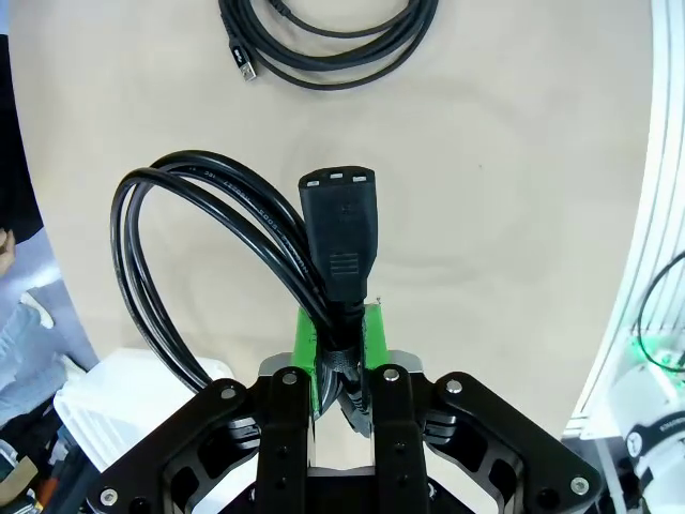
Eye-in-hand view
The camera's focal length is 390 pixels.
How far does the camera sit from the surface at (478, 395)? I need it in millimetres. Return JSON. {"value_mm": 101}
Say how far the plug at (341, 241) is from the surface at (568, 192). I need it in millimetres. Return JSON. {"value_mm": 224}
What distance is there between the surface at (72, 391) and the surface at (598, 275)? I need it in millimetres. Return JSON. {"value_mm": 514}
Please compute the straight-line distance between the surface at (344, 277) and the surface at (478, 395). I need it in millimetres. Return JSON. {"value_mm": 59}
Less than 50 mm between the lens and the plug at (341, 241)? Return JSON. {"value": false}
Depth comparison between the surface at (259, 180) and the surface at (598, 275): which is farther? Return JSON. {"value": "surface at (598, 275)"}
What depth would a depth sensor at the camera report for the surface at (320, 493)? I need it in millimetres. Return JSON. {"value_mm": 76}
Check: the surface at (344, 277) nearer than 200 mm to camera? Return JSON. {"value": true}
